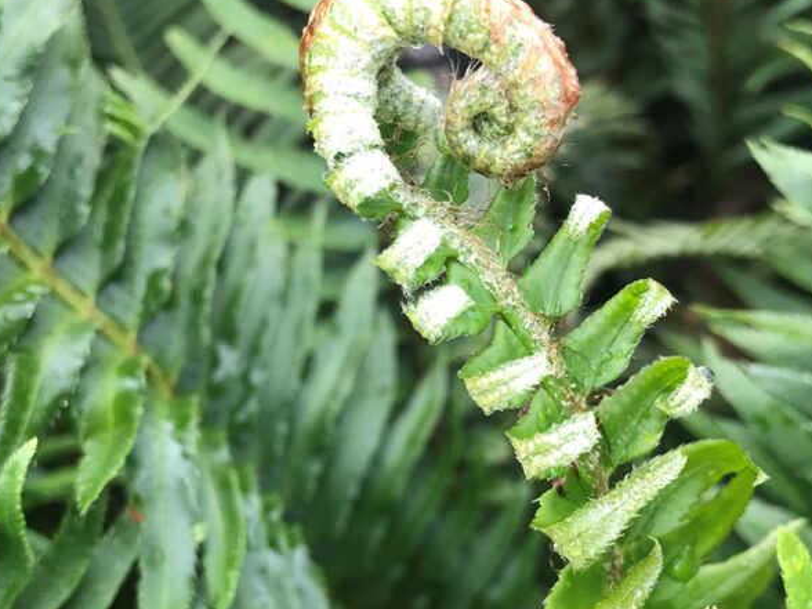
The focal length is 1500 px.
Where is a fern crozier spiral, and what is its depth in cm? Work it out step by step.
Location: (478, 101)
Opposite edges: (301, 54), (577, 93)
Size in pixels = √((577 − 301)² + (93 − 54)²) = 279 px
Physical size ≈ 3.9 cm
Depth = focal length × physical size ÷ size in pixels = 1500 × 3.9 ÷ 279 = 21.0 cm
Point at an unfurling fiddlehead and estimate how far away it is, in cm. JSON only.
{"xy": [522, 307], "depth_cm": 22.4}
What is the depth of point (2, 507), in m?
0.254
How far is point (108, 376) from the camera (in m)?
0.293
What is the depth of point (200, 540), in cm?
28.6
